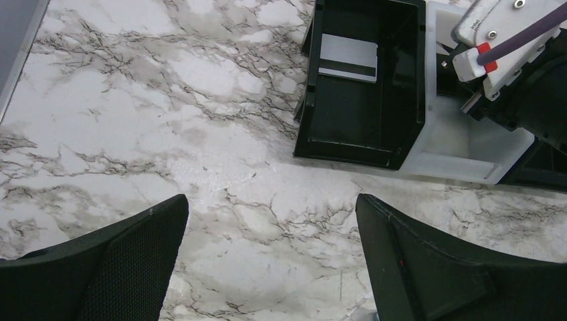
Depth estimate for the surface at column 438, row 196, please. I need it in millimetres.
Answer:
The depth is 354 millimetres.
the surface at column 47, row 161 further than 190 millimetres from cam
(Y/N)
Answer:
Y
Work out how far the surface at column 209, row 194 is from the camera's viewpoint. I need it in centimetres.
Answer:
The depth is 32.0 centimetres.
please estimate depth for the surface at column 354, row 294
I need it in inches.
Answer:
Maybe 12.6 inches.
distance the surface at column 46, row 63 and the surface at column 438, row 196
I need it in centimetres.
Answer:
Roughly 48.3 centimetres.
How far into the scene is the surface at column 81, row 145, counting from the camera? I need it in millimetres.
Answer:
312 millimetres, roughly.
